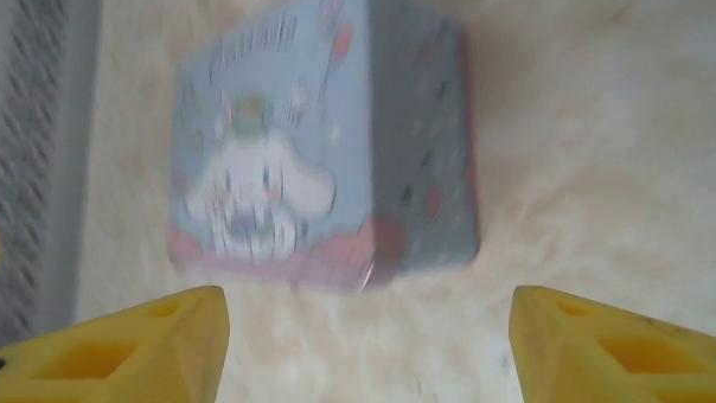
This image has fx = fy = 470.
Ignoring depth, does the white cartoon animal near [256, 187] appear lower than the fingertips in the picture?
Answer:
No.
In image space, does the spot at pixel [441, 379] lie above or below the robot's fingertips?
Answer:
Below.
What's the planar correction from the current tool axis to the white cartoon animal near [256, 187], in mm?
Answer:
Left 52 millimeters and down 46 millimeters.
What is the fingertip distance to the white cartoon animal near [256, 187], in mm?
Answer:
136 millimeters.
